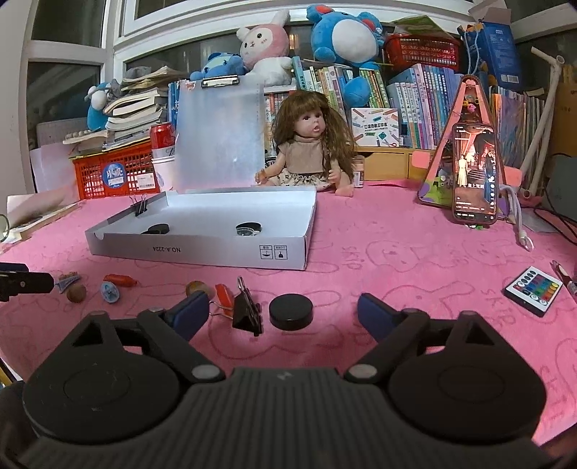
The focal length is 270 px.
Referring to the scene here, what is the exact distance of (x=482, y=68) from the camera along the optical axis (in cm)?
50.4

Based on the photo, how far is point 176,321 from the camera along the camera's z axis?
3.75 inches

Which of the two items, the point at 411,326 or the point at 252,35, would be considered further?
the point at 252,35

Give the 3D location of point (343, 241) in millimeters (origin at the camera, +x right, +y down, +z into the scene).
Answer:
(72, 15, 329)

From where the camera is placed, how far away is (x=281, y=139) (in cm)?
57.5

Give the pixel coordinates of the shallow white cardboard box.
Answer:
[202,242]

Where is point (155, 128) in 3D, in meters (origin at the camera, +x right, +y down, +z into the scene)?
(-0.313, -0.245, 0.565)

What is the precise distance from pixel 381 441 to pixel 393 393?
0.014 meters

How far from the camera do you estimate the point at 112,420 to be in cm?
3.4

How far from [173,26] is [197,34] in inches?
4.57

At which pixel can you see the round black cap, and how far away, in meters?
(290, 311), 0.193 meters

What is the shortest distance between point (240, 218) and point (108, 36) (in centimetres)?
104.3

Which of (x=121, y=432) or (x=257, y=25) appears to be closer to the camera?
(x=121, y=432)

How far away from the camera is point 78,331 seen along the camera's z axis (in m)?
0.064

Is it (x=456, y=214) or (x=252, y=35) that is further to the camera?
(x=252, y=35)

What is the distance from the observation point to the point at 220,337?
0.181 meters

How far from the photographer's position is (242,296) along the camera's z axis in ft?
0.639

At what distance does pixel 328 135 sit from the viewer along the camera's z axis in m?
0.548

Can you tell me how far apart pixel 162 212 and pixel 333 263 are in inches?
13.64

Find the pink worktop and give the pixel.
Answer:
(397, 260)
